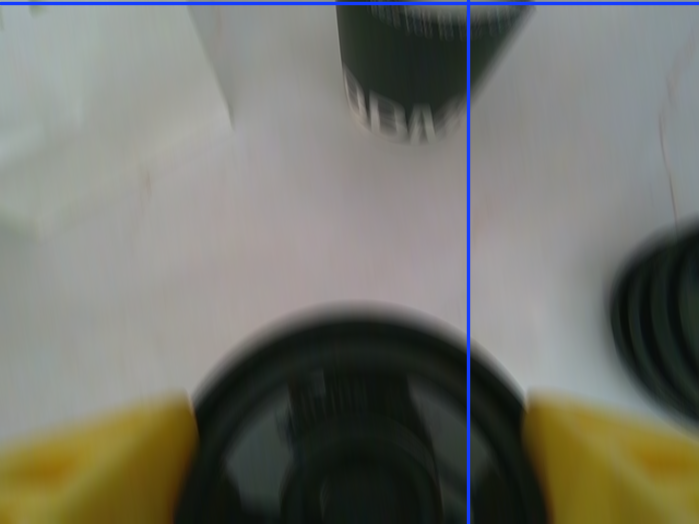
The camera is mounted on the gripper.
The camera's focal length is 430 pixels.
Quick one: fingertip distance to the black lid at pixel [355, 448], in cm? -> ~1.2 cm
